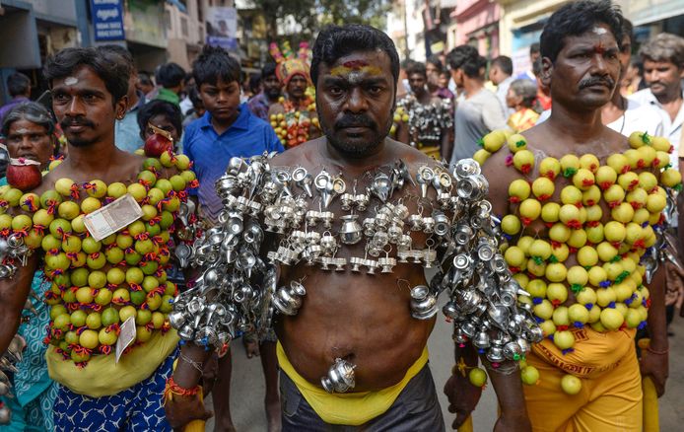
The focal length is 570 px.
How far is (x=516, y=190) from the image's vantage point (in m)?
2.24

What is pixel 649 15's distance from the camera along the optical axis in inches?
424

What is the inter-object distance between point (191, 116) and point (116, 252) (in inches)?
179

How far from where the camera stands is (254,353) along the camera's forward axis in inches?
192

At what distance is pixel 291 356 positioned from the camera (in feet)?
6.94

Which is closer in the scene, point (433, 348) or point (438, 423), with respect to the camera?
point (438, 423)

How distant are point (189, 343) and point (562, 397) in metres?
1.55

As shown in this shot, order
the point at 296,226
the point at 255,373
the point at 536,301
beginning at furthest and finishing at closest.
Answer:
1. the point at 255,373
2. the point at 536,301
3. the point at 296,226

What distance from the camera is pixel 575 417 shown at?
98.7 inches

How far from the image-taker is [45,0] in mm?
10609

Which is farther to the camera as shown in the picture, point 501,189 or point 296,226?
point 501,189

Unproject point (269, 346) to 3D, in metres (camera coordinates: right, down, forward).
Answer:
(-0.47, 0.85, 3.67)

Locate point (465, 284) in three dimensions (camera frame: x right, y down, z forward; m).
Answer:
(0.44, 0.25, 2.03)

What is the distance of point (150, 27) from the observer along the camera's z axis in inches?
697

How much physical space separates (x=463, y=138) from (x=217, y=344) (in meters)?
4.61

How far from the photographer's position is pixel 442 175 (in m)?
2.02

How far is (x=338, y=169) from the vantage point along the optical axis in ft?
6.79

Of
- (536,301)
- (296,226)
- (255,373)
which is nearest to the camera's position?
(296,226)

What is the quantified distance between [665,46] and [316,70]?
11.1ft

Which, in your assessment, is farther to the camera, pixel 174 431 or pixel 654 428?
pixel 654 428

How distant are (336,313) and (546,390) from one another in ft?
3.53

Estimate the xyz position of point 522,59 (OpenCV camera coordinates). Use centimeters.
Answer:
(325, -280, 1017)

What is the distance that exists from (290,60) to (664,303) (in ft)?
15.5
